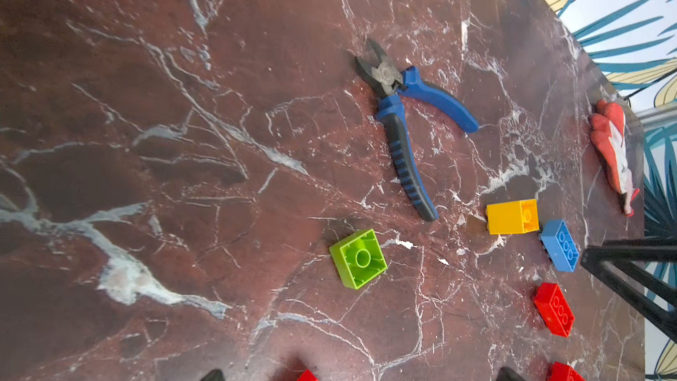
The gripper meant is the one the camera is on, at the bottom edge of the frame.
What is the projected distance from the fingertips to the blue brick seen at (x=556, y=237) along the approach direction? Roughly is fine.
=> 25 cm from the fingertips.
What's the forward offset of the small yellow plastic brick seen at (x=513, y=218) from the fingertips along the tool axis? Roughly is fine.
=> Approximately 20 cm.
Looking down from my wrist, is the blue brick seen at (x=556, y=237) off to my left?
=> no
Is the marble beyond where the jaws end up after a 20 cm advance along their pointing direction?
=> no
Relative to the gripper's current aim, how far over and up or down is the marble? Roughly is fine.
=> 11 cm to the left and 5 cm up, then it's aligned.
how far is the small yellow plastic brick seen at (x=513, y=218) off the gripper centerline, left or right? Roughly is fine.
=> About 16 cm to the right, I think.
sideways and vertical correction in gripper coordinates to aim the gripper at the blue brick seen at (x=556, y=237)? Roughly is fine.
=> The in-plane displacement from the gripper axis to the blue brick seen at (x=556, y=237) amounts to 26 cm to the right and 9 cm down.
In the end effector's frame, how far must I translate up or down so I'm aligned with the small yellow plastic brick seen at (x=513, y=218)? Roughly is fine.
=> The up/down move of the end effector in its own frame that lines it up with the small yellow plastic brick seen at (x=513, y=218) is 4 cm down.
